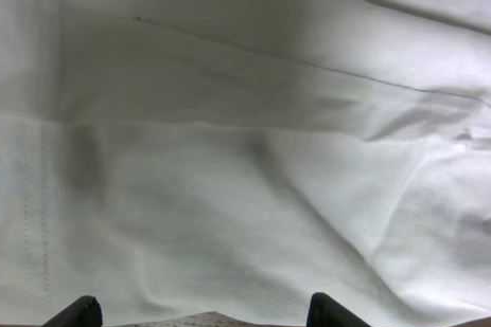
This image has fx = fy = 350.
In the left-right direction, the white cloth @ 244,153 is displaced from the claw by 2 cm right.
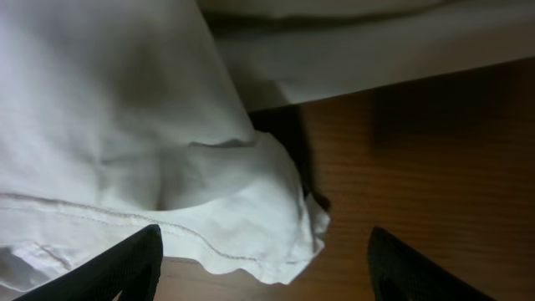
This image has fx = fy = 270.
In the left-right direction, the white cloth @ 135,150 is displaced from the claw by 4 cm left.
